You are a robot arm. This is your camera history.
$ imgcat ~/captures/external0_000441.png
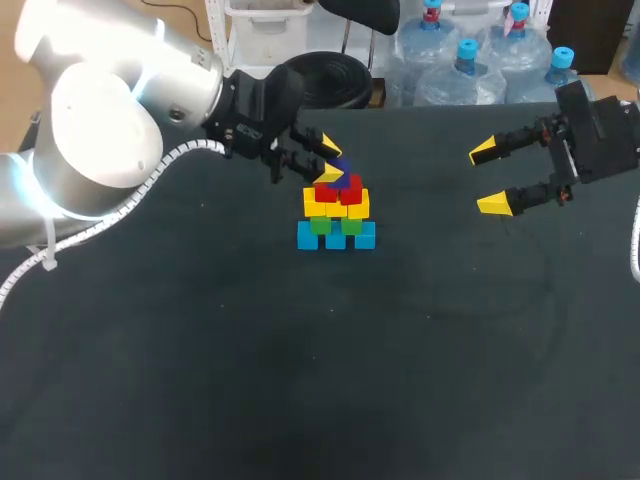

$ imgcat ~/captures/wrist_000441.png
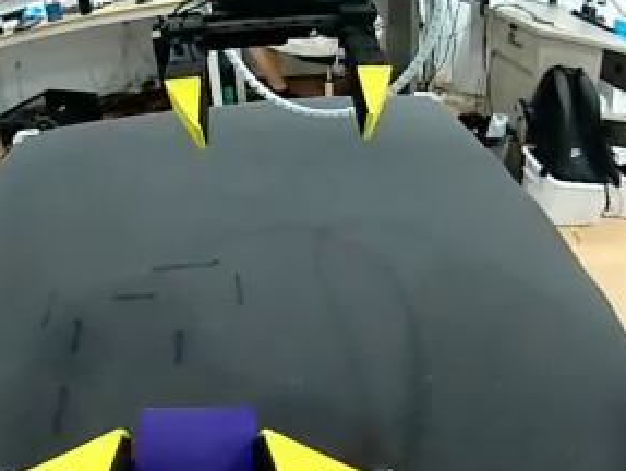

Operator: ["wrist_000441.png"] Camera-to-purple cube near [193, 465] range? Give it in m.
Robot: 0.10 meters.
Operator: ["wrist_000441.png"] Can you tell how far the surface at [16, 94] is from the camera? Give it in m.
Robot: 2.72 meters.
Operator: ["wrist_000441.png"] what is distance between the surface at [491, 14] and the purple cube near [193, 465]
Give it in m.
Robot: 2.25 meters.
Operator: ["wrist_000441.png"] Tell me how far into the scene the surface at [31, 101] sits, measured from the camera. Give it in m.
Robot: 2.55 meters.
